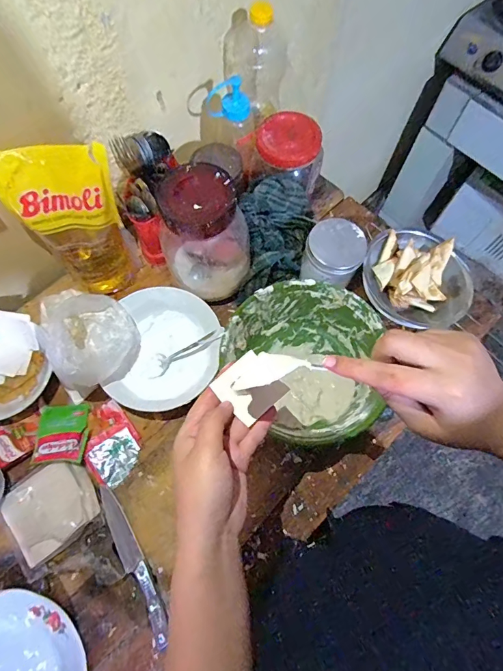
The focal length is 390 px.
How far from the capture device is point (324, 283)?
0.596m

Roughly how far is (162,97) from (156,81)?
0.028m

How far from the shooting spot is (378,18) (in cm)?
124.8

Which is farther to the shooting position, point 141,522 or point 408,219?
point 408,219

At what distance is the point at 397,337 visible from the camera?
0.886 feet

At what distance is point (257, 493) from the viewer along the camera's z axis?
0.552 m

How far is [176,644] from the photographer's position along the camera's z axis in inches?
11.04

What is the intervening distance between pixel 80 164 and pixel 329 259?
1.168 feet

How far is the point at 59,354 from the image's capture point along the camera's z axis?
1.596ft

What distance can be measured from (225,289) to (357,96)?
118.2 cm

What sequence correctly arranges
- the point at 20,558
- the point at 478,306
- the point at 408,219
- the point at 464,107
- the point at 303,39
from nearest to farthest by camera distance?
1. the point at 20,558
2. the point at 478,306
3. the point at 303,39
4. the point at 464,107
5. the point at 408,219

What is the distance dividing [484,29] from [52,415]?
1383 millimetres

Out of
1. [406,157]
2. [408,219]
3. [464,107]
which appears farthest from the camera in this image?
[408,219]

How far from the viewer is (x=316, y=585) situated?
52.8cm

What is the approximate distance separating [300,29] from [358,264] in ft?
1.557

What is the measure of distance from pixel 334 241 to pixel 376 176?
1206 millimetres

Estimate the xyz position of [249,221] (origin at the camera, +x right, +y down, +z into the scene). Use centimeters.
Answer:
(-0.3, -18.9, 65.0)

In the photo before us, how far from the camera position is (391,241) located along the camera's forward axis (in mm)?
622

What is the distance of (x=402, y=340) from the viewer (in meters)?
0.269

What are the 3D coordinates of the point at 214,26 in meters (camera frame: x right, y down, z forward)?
(-0.055, -0.465, 0.590)

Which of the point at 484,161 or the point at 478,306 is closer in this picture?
the point at 478,306

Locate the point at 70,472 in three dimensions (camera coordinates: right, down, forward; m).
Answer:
(-0.255, 0.193, 0.553)

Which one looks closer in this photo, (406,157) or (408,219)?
(406,157)
